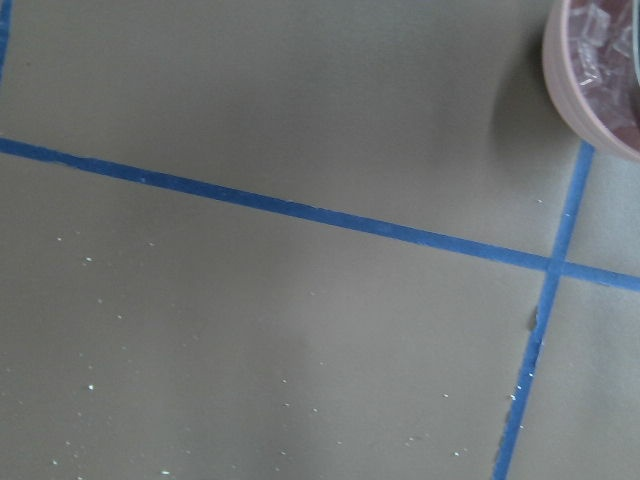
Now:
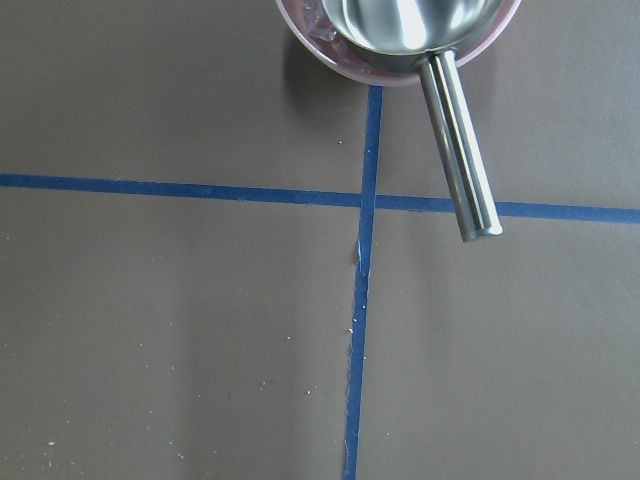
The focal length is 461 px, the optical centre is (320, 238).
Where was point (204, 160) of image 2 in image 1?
[389, 194]
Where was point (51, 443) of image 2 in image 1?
[165, 472]
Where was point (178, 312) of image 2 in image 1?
[332, 353]
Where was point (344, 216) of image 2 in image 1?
[527, 278]
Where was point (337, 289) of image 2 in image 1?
[506, 353]
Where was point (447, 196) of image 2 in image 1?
[637, 275]
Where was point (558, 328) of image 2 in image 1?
out of view
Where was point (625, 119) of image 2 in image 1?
out of view
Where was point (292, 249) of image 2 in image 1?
[467, 304]
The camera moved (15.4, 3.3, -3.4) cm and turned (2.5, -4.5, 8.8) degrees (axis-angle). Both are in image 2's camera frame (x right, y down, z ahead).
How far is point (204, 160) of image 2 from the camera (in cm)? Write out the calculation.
Match in image 1: (389, 194)
Lens distortion: small
With the camera's turn undone = (389, 194) rotated by (-2.5, 4.5, -8.8) degrees = (420, 201)
Parallax in x = 420 - 204 = 216 px
Pixels from centre = 420 - 320 = 100 px
Depth = (focal length * move right - pixels from centre * move ahead) / parallax = (461 * 15.4 - 100 * (-3.4)) / 216 = (7099.4 - (-340)) / 216 = 7439.4 / 216 = 34.4 cm
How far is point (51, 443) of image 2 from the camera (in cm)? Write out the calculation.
Match in image 1: (165, 472)
Lens distortion: small
With the camera's turn undone = (165, 472) rotated by (-2.5, 4.5, -8.8) degrees = (240, 511)
Parallax in x = 240 - 51 = 189 px
Pixels from centre = 240 - 320 = -80 px
Depth = (focal length * move right - pixels from centre * move ahead) / parallax = (461 * 15.4 - (-80) * (-3.4)) / 189 = (7099.4 - 272) / 189 = 6827.4 / 189 = 36.1 cm
